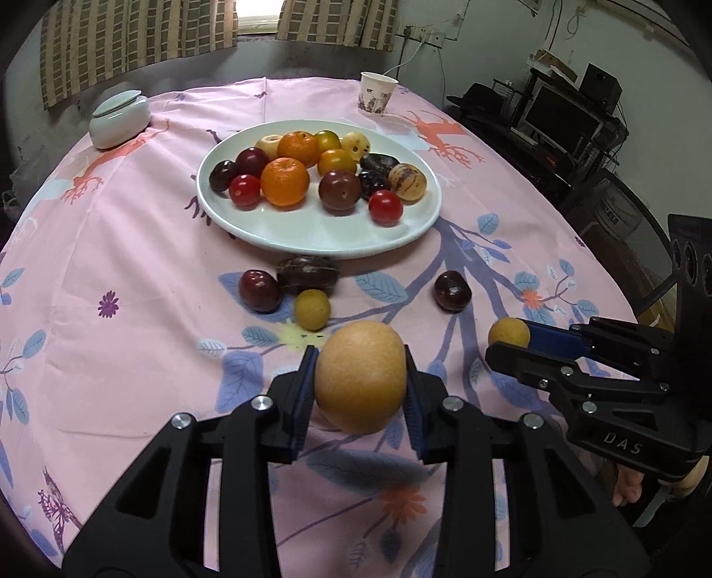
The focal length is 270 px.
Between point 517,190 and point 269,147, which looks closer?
point 269,147

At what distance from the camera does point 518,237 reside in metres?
0.30

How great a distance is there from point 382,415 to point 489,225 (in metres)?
0.28

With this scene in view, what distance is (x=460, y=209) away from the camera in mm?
309

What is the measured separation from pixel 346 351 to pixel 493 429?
57mm

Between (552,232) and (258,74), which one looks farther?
(258,74)

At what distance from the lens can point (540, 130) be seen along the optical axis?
3.538ft

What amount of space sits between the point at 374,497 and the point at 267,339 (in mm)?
124

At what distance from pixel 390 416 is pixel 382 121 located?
1.653ft

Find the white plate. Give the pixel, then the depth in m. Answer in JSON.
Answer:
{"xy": [312, 236], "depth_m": 0.235}

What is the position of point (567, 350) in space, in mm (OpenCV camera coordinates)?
(131, 42, 129)

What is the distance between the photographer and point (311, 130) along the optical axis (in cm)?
33.3

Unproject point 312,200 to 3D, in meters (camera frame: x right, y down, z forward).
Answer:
(-0.044, -0.083, 0.265)

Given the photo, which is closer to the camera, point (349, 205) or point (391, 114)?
point (349, 205)

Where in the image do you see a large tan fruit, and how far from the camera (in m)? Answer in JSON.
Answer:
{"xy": [361, 378], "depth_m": 0.089}

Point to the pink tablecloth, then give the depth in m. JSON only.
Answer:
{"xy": [134, 356], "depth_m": 0.144}

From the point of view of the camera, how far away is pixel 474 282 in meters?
0.24

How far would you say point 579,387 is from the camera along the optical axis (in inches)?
3.32

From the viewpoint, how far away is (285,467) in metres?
0.13

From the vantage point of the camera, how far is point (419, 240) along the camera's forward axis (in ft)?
0.86

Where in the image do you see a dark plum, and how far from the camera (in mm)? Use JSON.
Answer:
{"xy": [453, 290], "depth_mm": 207}
